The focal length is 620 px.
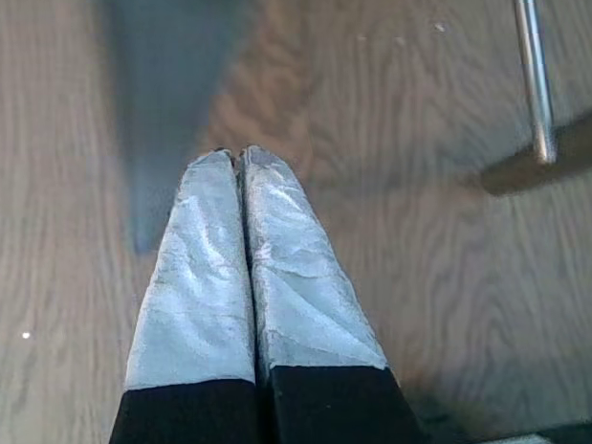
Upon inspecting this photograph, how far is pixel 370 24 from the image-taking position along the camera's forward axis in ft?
2.024

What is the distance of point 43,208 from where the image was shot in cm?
52.7

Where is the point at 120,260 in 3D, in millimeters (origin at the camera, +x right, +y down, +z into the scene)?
(-158, 35, 544)

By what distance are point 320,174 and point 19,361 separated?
322mm

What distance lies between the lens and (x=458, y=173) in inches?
24.76

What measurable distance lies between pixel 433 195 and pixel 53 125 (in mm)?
362

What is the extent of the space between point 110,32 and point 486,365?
0.468m

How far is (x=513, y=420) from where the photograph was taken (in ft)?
2.051

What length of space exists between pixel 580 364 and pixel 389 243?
0.211 metres

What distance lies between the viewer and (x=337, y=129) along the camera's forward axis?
23.74 inches

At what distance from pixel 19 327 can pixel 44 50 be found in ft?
0.830

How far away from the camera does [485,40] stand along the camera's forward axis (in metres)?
0.646

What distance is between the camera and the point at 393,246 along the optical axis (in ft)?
2.009

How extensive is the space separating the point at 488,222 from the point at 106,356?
37.9 cm

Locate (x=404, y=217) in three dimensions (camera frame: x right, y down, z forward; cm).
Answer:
(9.8, -0.4, 61.5)

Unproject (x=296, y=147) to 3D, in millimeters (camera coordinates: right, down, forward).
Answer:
(-2, -69, 592)

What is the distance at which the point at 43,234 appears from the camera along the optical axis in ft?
1.726

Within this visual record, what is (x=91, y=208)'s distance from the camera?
540 mm
